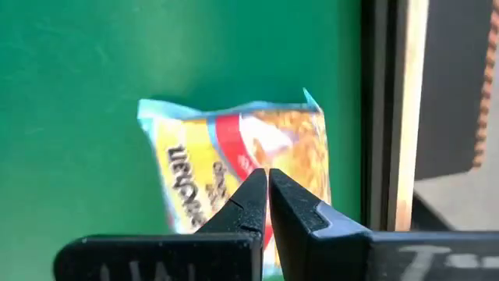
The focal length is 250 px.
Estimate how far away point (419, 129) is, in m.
0.193
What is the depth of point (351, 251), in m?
0.040
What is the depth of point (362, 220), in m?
0.207
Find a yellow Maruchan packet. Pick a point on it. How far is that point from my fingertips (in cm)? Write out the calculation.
Where the fingertips would meet: at (271, 184), depth ≈ 10.9 cm
Yellow Maruchan packet: at (212, 144), depth ≈ 15.3 cm
Ahead = object depth − fingertip depth = 15.3 − 10.9 = 4.4 cm
Right of the fingertips ≈ -3.2 cm
Down from the fingertips ≈ -1.6 cm
Total distance = √(ahead² + right² + down²) = √(4.4² + (-3.2)² + (-1.6)²) = 5.7 cm
